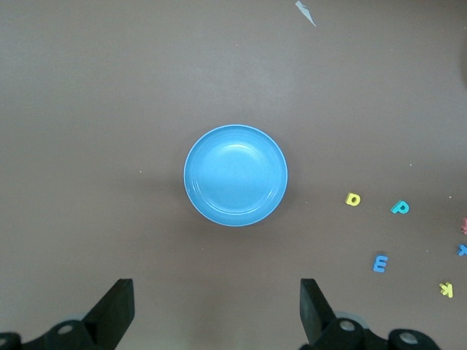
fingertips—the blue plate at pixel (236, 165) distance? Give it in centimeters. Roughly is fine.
40
